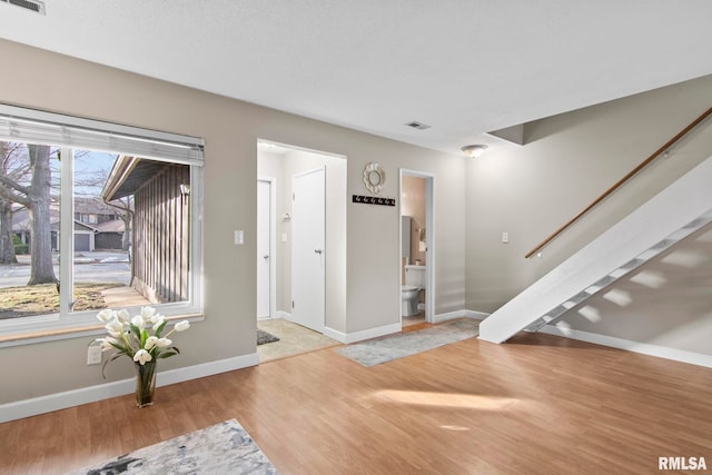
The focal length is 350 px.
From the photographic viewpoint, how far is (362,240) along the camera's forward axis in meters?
4.25

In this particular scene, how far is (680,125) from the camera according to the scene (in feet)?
11.5

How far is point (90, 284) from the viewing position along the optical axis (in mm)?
2758

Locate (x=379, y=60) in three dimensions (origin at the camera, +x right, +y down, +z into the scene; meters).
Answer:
(0.18, -1.30, 2.54)

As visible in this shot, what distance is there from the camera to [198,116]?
308cm

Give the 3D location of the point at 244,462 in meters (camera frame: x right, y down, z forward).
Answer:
(-0.62, 1.25, 1.93)

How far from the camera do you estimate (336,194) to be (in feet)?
14.0

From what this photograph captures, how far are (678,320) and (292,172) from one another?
15.9ft

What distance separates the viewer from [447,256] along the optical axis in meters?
5.25

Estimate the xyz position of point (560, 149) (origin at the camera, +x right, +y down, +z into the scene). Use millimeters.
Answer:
(2604, -1121, 4410)

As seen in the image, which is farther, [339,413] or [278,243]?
[278,243]

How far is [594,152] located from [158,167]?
4718 mm

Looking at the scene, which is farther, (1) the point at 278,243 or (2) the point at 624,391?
(1) the point at 278,243

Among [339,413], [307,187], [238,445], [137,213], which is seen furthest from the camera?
[307,187]

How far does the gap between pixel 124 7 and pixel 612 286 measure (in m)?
5.00

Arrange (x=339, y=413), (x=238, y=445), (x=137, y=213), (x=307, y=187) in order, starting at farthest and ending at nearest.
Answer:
1. (x=307, y=187)
2. (x=137, y=213)
3. (x=339, y=413)
4. (x=238, y=445)

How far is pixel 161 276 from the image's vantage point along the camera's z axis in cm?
312

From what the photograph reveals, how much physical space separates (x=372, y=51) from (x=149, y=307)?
8.53 ft

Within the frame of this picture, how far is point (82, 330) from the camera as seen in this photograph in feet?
8.46

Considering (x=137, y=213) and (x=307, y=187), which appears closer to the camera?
(x=137, y=213)

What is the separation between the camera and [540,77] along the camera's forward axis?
2805 millimetres

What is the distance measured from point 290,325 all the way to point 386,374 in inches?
83.1

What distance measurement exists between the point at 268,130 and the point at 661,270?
4.29 metres
